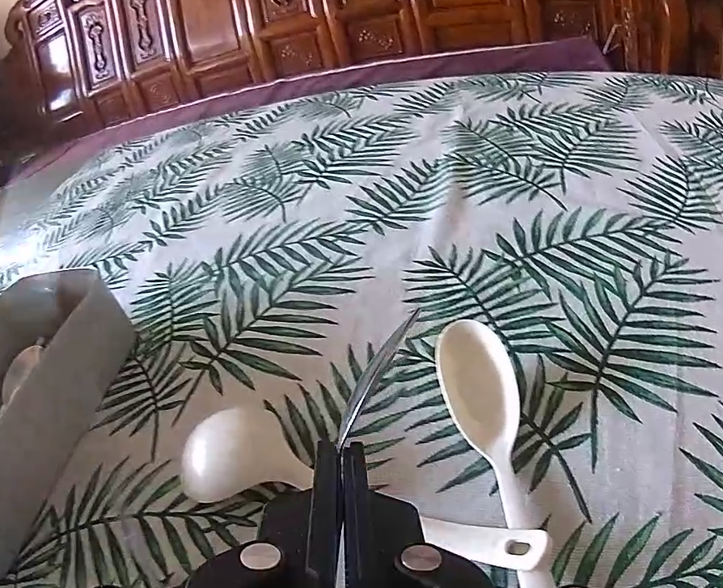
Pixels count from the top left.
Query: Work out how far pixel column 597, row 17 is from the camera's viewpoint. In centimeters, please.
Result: 93.7 cm or so.
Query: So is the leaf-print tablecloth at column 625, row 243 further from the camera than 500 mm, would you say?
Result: no
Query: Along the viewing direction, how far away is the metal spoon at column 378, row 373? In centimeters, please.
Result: It's 23.6 cm away.
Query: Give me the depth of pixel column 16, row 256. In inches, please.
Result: About 20.1 in from the camera.
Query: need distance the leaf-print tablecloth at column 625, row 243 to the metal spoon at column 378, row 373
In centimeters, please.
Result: Around 16.9 cm.
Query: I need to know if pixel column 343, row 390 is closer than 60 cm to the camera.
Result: yes
